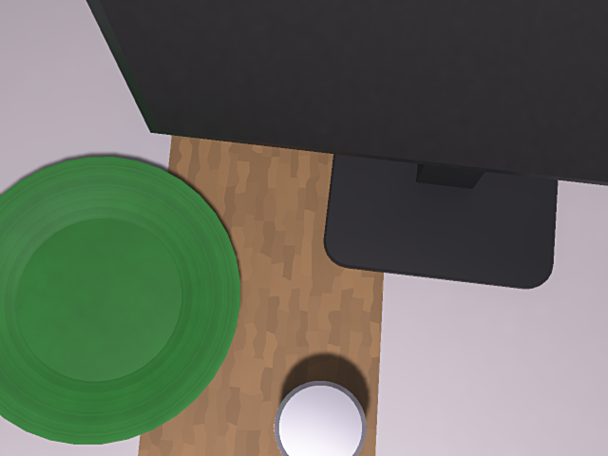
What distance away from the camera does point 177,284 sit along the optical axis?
0.83 m

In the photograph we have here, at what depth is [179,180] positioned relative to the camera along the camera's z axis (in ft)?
2.74

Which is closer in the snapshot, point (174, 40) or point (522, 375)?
point (174, 40)

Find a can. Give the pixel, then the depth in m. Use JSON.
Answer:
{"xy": [320, 422], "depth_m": 0.698}

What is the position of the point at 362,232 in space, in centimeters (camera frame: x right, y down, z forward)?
(5.6, 0.4, 83.6)

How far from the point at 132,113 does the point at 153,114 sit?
16.6 centimetres

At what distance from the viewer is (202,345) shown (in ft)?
2.65

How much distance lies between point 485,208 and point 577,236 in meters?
0.09

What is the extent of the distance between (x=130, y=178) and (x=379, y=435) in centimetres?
33.7

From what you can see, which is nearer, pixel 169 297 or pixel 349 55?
pixel 349 55

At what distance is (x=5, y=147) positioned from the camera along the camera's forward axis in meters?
0.86

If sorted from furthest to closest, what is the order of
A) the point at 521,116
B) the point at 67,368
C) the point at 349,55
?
the point at 67,368 > the point at 521,116 > the point at 349,55

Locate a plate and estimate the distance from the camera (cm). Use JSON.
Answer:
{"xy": [109, 299], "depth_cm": 82.5}

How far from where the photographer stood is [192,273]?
2.716ft

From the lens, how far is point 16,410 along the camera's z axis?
2.584 ft

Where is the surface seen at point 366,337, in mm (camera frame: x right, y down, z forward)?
(58, 103, 823)

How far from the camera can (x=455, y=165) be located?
75.4 centimetres

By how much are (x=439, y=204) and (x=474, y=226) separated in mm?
39

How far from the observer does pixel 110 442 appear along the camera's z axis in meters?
0.78
